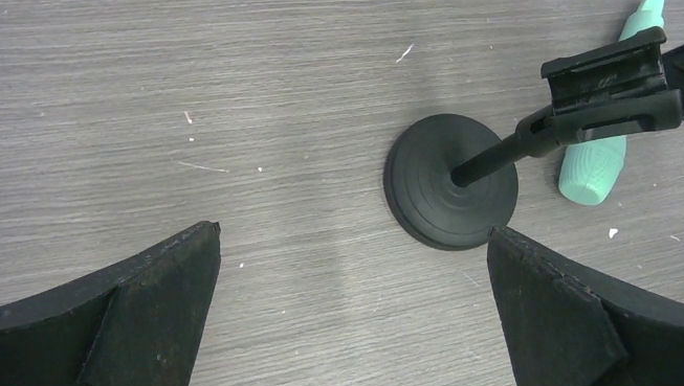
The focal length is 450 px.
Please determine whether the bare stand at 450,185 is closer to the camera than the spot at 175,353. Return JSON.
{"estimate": false}

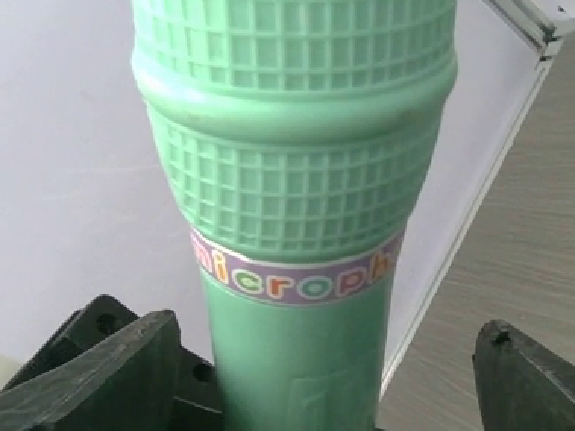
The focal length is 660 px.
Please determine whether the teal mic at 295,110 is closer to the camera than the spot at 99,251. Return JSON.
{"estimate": true}

